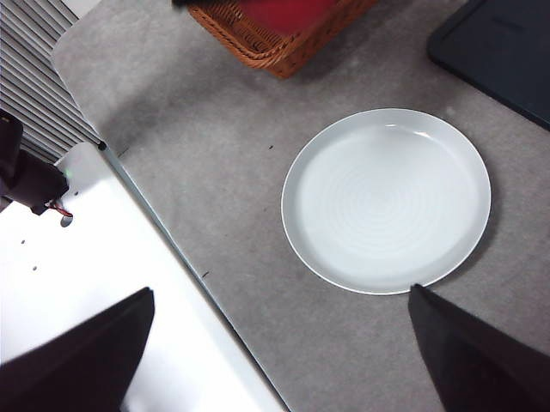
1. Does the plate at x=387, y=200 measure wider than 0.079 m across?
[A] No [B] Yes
B
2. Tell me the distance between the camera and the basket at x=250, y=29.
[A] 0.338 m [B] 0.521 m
B
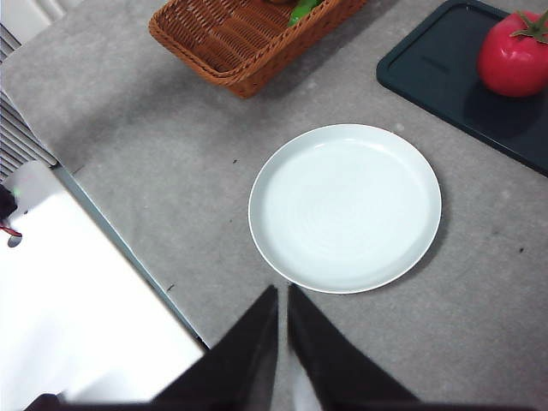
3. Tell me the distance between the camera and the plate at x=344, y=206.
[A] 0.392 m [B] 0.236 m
A
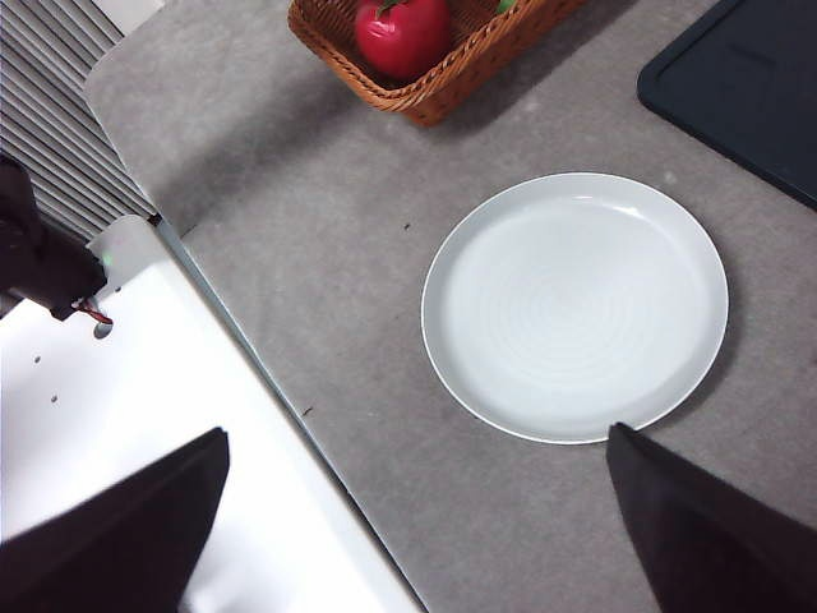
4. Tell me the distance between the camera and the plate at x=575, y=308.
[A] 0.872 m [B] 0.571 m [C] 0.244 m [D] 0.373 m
D
